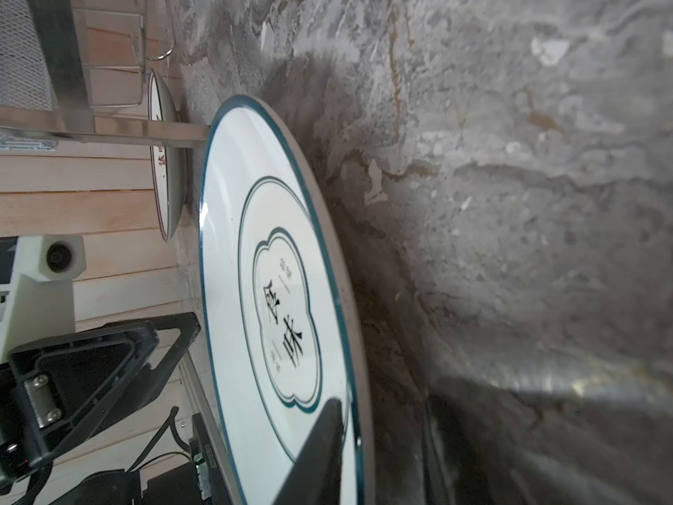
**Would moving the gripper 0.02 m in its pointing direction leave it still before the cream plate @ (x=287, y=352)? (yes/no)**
Yes.

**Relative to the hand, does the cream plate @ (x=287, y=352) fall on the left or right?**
Left.

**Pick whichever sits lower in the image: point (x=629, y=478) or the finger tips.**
Point (x=629, y=478).

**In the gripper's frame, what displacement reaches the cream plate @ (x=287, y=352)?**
0.048 m left, 0.038 m down, 0.059 m forward.

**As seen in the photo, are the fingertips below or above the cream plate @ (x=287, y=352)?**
Below.

